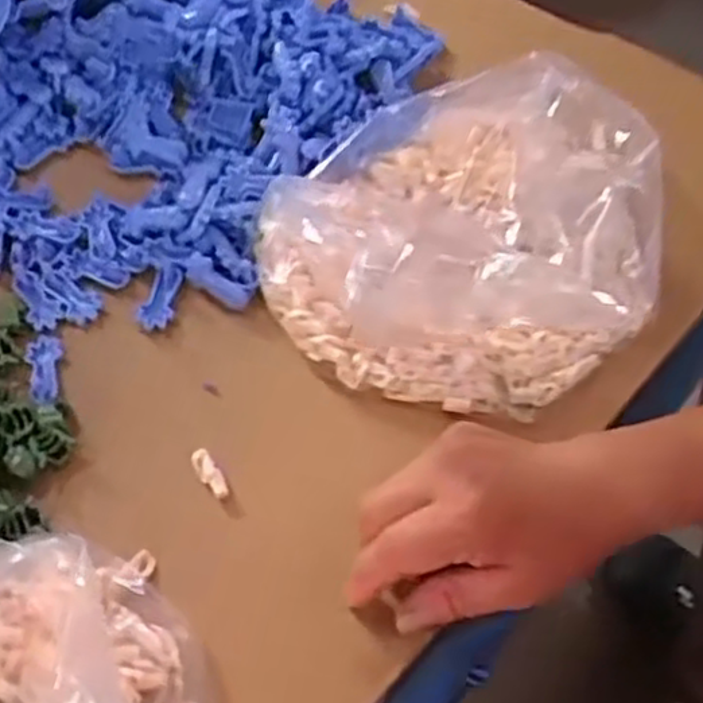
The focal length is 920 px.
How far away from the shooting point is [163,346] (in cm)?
47.7

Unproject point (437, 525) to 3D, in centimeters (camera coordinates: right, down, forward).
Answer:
(3.4, 7.0, 36.9)

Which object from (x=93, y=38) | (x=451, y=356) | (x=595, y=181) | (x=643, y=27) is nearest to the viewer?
(x=451, y=356)

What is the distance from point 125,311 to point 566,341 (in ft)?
0.748

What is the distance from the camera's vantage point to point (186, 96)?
0.564 meters

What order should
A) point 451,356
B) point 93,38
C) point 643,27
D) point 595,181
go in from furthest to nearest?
1. point 643,27
2. point 93,38
3. point 595,181
4. point 451,356

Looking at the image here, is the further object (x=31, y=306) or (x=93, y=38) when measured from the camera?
(x=93, y=38)

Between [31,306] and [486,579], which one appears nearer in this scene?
[486,579]

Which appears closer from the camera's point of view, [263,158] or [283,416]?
[283,416]

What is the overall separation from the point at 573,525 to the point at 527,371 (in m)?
0.100

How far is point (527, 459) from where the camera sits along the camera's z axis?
0.396m

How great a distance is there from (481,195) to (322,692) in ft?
0.904

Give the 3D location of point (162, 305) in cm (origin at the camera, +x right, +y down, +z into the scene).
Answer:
(-10.0, -2.4, 48.4)

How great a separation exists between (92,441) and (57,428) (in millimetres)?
19

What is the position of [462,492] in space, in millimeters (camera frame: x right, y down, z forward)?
(45, 57, 373)

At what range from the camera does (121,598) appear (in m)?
0.390

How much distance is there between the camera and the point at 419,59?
571 millimetres

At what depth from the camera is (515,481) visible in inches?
14.91

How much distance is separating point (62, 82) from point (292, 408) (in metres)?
0.247

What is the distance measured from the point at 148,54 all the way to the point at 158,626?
34.2cm

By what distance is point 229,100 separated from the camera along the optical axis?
1.815 ft

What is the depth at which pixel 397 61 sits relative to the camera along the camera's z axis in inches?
22.48

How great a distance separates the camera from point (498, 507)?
1.211 ft
